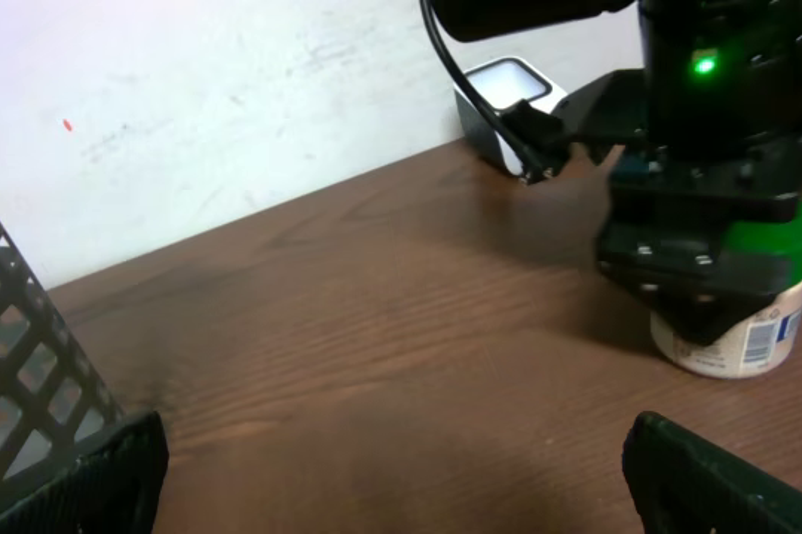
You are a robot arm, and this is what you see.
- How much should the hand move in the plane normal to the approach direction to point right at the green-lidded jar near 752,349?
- right 18.1 cm, down 7.0 cm
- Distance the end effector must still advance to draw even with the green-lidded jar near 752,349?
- 12.6 cm
